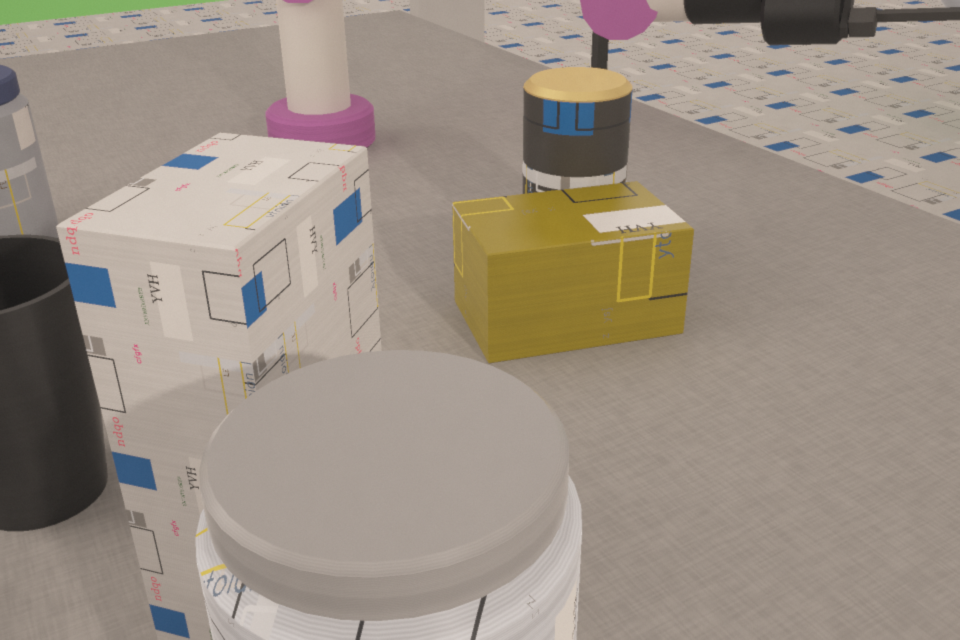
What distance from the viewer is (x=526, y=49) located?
12.375 ft

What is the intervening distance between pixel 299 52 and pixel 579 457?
1.602 feet

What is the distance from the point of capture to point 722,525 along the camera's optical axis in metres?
0.407

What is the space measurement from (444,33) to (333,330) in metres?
0.995

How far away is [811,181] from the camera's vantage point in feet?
2.498

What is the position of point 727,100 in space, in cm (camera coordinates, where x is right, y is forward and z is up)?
(81.1, 312.2, 71.9)

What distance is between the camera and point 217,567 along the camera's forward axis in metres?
0.197

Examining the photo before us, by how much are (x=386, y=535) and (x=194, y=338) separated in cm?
12.2

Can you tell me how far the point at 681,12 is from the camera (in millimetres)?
850

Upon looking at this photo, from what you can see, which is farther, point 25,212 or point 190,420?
point 25,212

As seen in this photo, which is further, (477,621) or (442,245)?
(442,245)

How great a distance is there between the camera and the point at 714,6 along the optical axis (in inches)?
32.58

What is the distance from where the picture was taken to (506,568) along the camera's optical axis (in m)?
0.185

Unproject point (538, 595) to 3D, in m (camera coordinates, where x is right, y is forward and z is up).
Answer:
(0.012, 0.192, -0.056)

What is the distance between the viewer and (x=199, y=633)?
344mm

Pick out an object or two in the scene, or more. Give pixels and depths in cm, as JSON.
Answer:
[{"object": "jar", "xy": [390, 506], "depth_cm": 18.8}]

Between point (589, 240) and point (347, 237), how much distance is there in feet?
0.683
